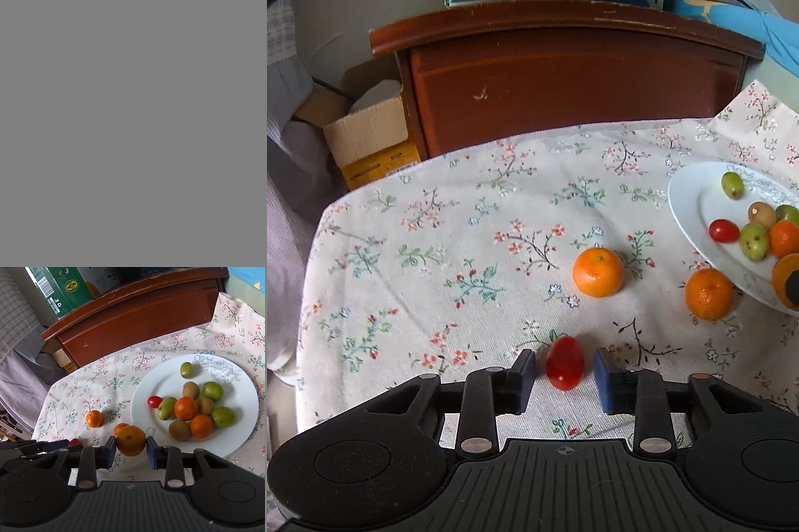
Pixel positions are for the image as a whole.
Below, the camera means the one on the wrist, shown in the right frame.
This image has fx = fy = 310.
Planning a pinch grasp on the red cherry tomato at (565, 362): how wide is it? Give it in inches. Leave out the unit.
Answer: 0.9
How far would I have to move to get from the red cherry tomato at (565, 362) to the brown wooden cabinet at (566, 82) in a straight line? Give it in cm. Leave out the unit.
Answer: 28.1
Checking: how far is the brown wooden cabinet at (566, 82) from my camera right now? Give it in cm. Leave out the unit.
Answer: 27.4
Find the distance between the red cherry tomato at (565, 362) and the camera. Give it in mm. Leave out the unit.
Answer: 155
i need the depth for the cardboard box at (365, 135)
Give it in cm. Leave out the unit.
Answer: 31.8
